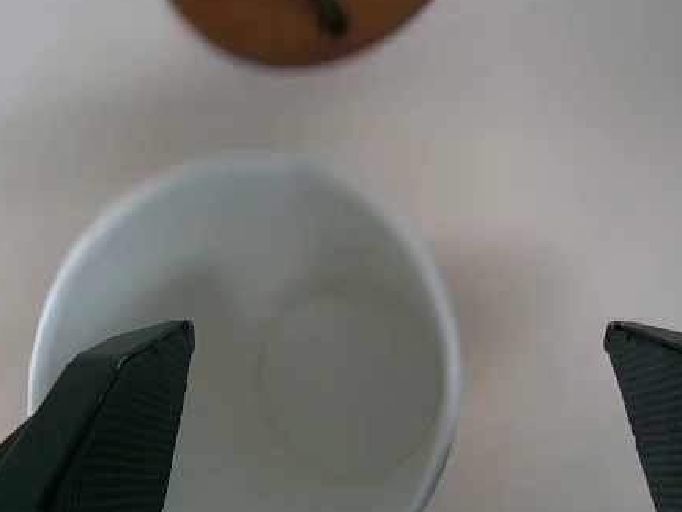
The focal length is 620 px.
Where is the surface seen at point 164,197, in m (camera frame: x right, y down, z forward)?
(-0.030, -0.010, 0.107)

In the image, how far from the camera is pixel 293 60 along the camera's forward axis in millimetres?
202

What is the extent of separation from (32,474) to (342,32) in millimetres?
169

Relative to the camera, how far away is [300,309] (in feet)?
0.587

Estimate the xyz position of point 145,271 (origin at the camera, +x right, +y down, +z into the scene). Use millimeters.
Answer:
(-36, 3, 115)

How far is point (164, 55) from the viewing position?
8.60 inches

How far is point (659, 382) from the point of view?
88mm

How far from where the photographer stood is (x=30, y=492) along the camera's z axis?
57mm

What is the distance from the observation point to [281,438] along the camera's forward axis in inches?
6.66

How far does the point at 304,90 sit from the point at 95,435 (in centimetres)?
15.9

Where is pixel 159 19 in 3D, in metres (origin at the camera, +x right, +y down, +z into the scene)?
(-0.063, -0.083, 0.221)

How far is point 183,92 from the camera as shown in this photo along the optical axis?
0.215 m

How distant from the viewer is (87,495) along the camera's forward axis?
0.205 feet

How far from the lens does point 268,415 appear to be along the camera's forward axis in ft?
0.571
